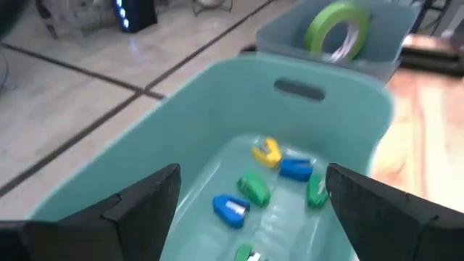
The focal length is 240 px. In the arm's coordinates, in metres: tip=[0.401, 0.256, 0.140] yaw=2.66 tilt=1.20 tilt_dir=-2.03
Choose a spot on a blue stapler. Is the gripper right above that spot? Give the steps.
Blue stapler: at (230, 207)
Spot straight below the gripper: below the image
Gap right in the image ≈ -0.022 m
Gap up in the image ≈ 0.063 m
Image right, in the arm's axes = (cos(yaw), sin(yaw)) = (cos(2.66), sin(2.66)) = (-0.886, 0.463)
Image up, in the arm's axes = (-sin(yaw), cos(yaw)) = (-0.463, -0.886)
Move = gap right · image right + gap up · image up = -0.022 · (-0.886, 0.463) + 0.063 · (-0.463, -0.886) = (-0.010, -0.066) m
New position = tip + move = (0.401, 0.256) + (-0.010, -0.066) = (0.391, 0.190) m
Distance to move = √((-0.010)² + (-0.066)²) = 0.067 m
Lined up (within 0.02 m)? 0.067 ≥ 0.02, so no
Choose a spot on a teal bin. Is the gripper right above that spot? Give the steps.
Teal bin: at (313, 104)
Spot straight below the gripper: below the image
Gap right in the image ≈ 0.077 m
Gap up in the image ≈ 0.154 m
Image right, in the arm's axes = (cos(yaw), sin(yaw)) = (cos(2.66), sin(2.66)) = (-0.886, 0.463)
Image up, in the arm's axes = (-sin(yaw), cos(yaw)) = (-0.463, -0.886)
Move = gap right · image right + gap up · image up = 0.077 · (-0.886, 0.463) + 0.154 · (-0.463, -0.886) = (-0.140, -0.101) m
New position = tip + move = (0.401, 0.256) + (-0.140, -0.101) = (0.261, 0.155) m
Distance to move = √((-0.140)² + (-0.101)²) = 0.173 m
Lined up (within 0.02 m)? 0.173 ≥ 0.02, so no
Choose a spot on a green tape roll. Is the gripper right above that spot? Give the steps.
Green tape roll: at (342, 11)
Spot straight below the gripper: below the image
Gap right in the image ≈ 0.172 m
Gap up in the image ≈ 0.357 m
Image right, in the arm's axes = (cos(yaw), sin(yaw)) = (cos(2.66), sin(2.66)) = (-0.886, 0.463)
Image up, in the arm's axes = (-sin(yaw), cos(yaw)) = (-0.463, -0.886)
Move = gap right · image right + gap up · image up = 0.172 · (-0.886, 0.463) + 0.357 · (-0.463, -0.886) = (-0.318, -0.237) m
New position = tip + move = (0.401, 0.256) + (-0.318, -0.237) = (0.083, 0.019) m
Distance to move = √((-0.318)² + (-0.237)²) = 0.397 m
Lined up (within 0.02 m)? 0.397 ≥ 0.02, so no
